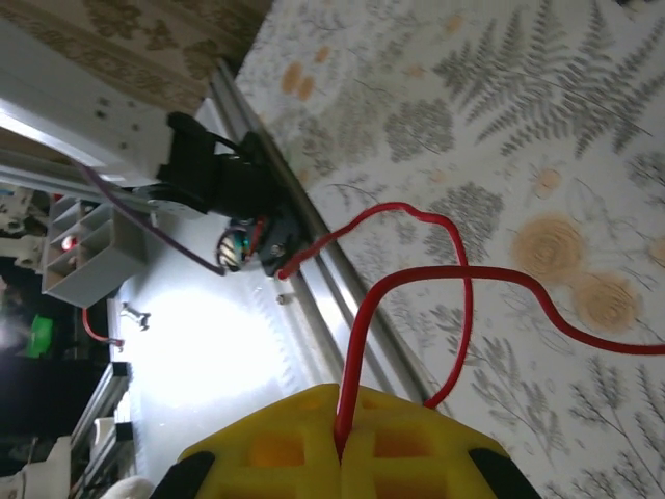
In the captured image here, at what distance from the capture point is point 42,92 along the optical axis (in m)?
0.26

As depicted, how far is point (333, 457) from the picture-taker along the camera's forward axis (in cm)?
6.2

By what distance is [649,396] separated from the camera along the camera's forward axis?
0.19 meters

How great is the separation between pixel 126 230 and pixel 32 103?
48.0cm

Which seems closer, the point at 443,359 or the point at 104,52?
the point at 443,359

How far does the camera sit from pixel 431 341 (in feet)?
0.90

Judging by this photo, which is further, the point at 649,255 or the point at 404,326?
the point at 404,326

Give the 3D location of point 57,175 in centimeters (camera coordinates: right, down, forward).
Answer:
(-42.2, -11.2, 60.9)

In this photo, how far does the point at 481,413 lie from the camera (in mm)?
241

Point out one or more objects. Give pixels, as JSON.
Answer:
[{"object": "red cable", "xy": [457, 271]}]

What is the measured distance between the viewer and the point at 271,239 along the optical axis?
0.43 m

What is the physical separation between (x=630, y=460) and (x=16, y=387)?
2.67 meters

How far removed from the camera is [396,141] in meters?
0.33

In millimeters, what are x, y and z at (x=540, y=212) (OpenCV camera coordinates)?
(120, -21, 237)

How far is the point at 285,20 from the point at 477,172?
0.37 meters

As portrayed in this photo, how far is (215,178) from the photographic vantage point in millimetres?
394

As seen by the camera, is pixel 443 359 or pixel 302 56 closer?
pixel 443 359

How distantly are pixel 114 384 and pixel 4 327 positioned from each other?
2.35 metres
